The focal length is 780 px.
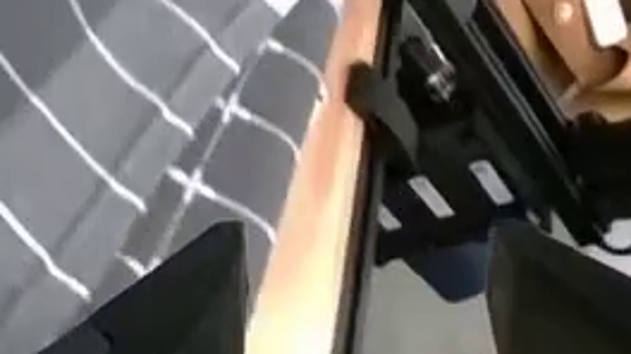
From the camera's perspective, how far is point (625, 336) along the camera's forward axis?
2.84 inches

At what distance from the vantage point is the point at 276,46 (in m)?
0.308

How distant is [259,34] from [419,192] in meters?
0.290

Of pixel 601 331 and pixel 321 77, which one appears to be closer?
pixel 601 331

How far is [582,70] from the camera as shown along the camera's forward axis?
1.013 m

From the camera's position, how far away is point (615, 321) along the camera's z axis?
0.075 m

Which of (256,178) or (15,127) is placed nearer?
(15,127)

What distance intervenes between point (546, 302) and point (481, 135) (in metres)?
0.445

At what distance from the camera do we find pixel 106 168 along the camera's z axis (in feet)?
0.723

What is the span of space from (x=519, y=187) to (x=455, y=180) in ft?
0.149

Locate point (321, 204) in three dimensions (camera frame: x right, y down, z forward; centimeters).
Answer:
(0.2, 1.1, 31.9)

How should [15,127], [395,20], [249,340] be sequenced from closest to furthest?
[15,127] < [249,340] < [395,20]

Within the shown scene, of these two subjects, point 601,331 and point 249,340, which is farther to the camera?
point 249,340

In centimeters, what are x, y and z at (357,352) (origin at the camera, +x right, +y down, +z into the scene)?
(1.6, 6.9, 31.3)

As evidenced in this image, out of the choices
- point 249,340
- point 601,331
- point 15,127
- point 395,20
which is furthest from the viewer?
point 395,20

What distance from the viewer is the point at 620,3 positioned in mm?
1075

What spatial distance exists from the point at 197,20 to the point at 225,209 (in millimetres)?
72

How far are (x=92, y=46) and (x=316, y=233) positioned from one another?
0.122 meters

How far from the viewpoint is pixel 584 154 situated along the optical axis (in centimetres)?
58.5

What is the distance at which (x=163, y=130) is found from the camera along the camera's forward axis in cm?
24.5

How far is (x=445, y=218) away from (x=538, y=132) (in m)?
0.093

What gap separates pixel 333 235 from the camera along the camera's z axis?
1.057 feet

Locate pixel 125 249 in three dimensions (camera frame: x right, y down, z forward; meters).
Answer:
(-0.054, 0.020, 0.219)
